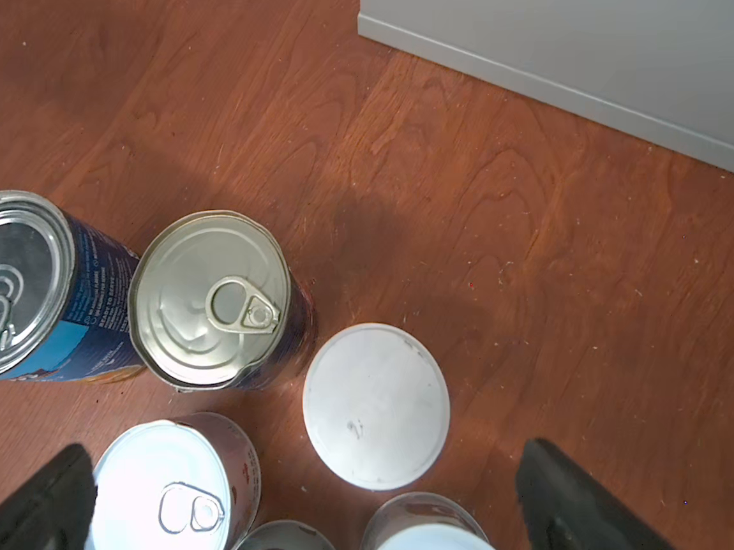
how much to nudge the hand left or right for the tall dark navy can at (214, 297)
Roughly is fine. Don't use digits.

left four centimetres

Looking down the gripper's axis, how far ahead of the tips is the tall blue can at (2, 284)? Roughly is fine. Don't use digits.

eleven centimetres

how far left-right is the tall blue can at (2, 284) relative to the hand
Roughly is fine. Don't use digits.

left fourteen centimetres

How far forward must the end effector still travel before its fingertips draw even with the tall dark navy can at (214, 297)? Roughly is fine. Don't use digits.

nine centimetres

